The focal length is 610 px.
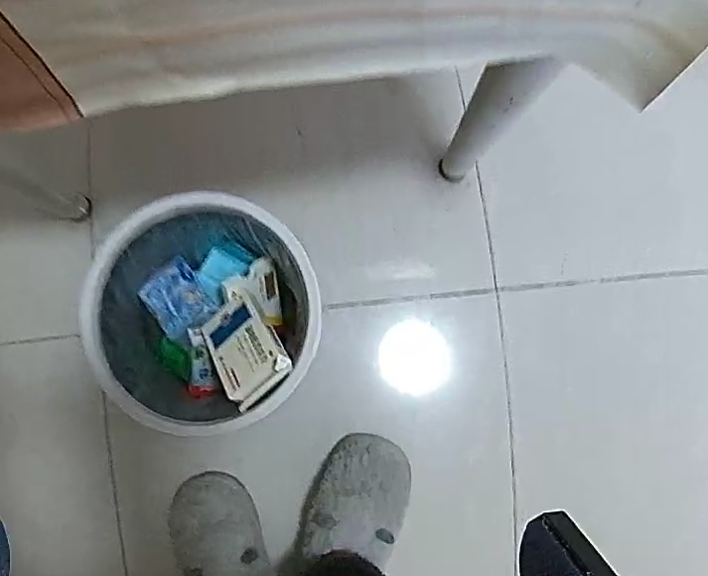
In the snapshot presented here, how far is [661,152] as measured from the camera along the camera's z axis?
922mm

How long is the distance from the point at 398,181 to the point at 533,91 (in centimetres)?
34.4

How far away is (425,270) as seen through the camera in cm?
86.8

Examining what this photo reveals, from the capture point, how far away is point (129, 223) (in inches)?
23.76

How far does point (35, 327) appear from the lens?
0.82 metres

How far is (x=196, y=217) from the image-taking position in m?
0.64

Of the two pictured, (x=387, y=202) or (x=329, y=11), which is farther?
(x=387, y=202)

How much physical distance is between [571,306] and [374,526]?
0.43m

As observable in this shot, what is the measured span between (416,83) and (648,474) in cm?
70.0

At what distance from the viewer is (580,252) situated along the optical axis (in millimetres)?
888

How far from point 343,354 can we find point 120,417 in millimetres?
332

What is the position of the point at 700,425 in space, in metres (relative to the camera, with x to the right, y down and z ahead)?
(0.579, 0.207, 0.876)

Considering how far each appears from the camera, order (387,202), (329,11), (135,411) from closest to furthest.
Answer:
(329,11) < (135,411) < (387,202)

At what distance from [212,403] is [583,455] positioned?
562 millimetres

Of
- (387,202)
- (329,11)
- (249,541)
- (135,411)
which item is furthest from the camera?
(387,202)

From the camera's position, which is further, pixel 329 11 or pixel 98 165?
pixel 98 165

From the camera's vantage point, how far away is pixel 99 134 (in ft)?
2.84

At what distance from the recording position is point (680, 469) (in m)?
0.86

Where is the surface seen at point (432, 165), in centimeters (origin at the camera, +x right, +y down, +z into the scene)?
(11.8, -18.0, 88.7)

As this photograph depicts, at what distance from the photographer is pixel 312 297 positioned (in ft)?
1.93

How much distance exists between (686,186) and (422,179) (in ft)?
1.53

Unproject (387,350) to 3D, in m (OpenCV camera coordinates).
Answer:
(0.048, 0.086, 0.852)

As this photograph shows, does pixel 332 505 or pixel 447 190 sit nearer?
pixel 332 505
